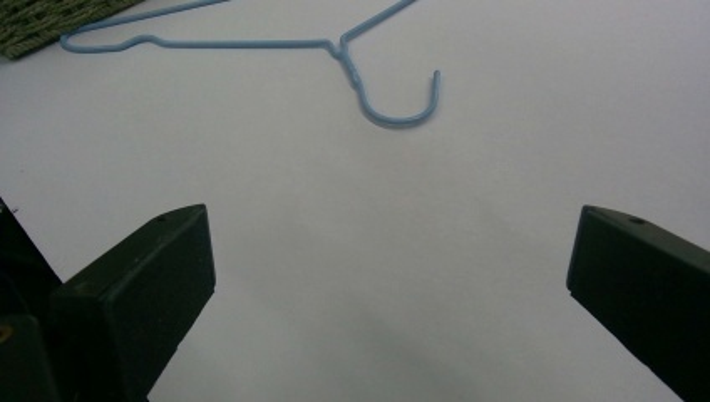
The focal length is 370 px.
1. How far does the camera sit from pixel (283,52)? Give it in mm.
272
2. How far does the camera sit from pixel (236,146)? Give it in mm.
224
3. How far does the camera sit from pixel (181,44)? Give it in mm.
280
